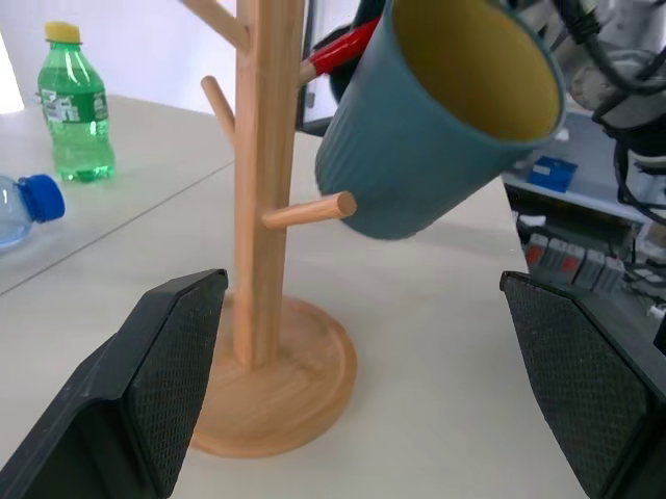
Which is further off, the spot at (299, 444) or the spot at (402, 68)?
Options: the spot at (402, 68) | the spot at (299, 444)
the spot at (299, 444)

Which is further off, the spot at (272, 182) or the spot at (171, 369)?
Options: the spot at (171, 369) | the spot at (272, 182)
the spot at (272, 182)

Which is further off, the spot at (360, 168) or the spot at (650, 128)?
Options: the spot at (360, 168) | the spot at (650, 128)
the spot at (650, 128)

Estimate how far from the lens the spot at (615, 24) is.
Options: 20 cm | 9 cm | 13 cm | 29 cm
29 cm

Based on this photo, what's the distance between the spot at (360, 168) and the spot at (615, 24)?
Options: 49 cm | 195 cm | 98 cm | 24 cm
24 cm

